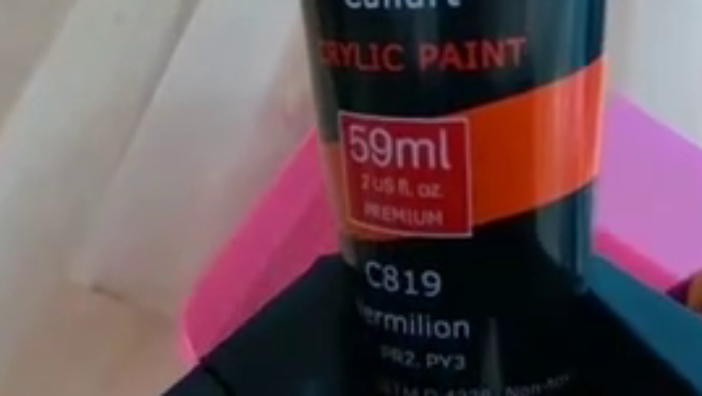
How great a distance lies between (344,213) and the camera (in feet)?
0.296

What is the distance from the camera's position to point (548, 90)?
8.0 cm

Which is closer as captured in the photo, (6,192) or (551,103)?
(551,103)

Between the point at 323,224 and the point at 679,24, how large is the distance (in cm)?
25.5

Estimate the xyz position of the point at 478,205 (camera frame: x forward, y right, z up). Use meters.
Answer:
(0.082, 0.012, -0.001)

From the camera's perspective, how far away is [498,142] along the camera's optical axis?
0.262ft

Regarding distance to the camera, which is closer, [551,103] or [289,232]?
[551,103]

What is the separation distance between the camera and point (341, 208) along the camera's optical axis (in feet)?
0.297

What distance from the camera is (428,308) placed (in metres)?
0.086

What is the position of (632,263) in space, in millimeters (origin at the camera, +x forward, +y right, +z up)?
(388, 130, -30)

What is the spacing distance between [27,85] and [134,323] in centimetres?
10.9

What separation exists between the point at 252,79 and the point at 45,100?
0.086 metres

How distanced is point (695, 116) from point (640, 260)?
0.102 meters

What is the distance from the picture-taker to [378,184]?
0.085 meters

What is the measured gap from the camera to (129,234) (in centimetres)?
33.1

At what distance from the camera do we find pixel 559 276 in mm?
87

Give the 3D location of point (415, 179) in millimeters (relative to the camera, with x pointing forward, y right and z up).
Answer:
(82, 6, 2)

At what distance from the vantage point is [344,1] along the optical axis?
0.263 ft

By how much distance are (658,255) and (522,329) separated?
330mm
